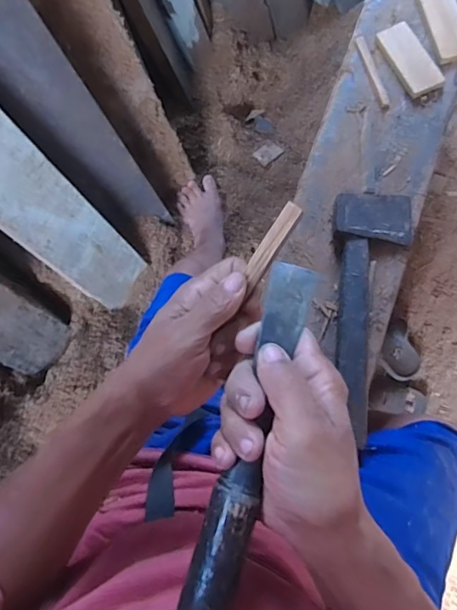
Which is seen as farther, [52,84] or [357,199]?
[52,84]

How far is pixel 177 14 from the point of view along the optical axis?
3.328 feet

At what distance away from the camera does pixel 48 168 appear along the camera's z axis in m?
0.792

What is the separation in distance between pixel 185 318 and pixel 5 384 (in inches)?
32.53

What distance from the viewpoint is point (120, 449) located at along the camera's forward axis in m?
0.389

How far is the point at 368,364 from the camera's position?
65.3 cm

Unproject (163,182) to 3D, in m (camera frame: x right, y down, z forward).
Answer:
(-0.146, -0.281, 1.096)

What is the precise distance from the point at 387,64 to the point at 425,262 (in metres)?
0.684

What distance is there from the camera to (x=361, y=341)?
631 mm

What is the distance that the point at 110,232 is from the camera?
37.45 inches

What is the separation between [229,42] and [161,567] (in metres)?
1.125

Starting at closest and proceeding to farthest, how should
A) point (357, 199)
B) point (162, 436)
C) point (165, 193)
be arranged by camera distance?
point (162, 436) → point (357, 199) → point (165, 193)

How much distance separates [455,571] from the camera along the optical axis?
1.206 meters

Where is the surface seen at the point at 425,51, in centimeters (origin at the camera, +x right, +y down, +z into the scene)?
(30.2, -38.8, 68.7)

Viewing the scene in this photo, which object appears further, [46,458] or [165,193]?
[165,193]

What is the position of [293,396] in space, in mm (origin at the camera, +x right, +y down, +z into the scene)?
(40, 53, 303)

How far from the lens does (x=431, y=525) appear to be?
0.595 m

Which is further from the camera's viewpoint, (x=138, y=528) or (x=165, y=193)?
(x=165, y=193)

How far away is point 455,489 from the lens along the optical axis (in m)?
0.671

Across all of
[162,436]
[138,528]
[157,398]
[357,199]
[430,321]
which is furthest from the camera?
[430,321]

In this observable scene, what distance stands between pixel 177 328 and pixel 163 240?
2.528 ft

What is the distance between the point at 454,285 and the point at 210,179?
0.686m

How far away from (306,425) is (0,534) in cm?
24.3
